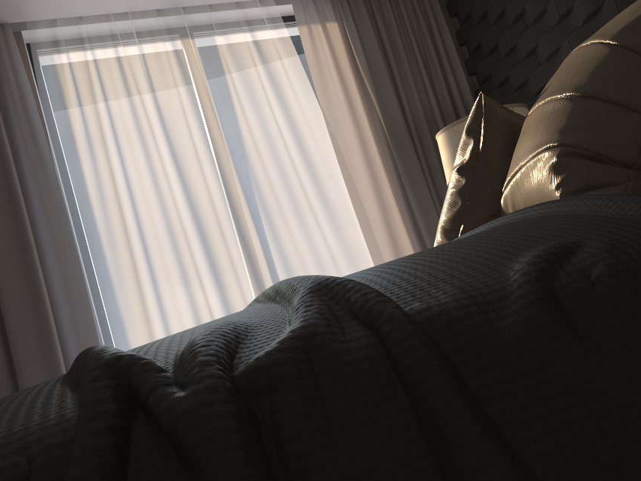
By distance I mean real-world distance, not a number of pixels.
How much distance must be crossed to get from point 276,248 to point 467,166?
7.41 feet

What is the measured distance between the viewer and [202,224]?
11.9 feet

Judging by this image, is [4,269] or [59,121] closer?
[4,269]

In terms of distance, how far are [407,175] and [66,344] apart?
79.5 inches

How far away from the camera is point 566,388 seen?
1.16 feet

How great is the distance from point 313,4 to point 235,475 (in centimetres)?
407

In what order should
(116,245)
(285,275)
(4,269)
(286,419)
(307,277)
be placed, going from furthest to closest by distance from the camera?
1. (285,275)
2. (116,245)
3. (4,269)
4. (307,277)
5. (286,419)

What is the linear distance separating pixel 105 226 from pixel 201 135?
0.71 m

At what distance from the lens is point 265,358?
382 millimetres

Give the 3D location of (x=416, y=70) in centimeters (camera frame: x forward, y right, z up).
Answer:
(416, 61, 108)

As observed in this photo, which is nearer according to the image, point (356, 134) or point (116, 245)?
point (116, 245)

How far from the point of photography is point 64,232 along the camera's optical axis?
3434mm

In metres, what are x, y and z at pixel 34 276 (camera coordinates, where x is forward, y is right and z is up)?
(3.29, -1.31, -0.17)

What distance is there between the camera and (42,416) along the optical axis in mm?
404

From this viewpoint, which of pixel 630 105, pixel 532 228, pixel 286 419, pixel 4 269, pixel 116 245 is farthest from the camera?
pixel 116 245

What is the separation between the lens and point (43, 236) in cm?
341

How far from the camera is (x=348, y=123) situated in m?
3.96

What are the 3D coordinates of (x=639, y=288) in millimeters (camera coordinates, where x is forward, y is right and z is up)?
(388, 198, -30)

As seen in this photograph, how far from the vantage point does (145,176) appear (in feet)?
11.9

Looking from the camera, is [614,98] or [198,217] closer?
[614,98]

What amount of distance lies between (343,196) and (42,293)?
161cm

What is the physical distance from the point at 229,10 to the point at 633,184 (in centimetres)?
328

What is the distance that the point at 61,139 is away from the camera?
11.7ft
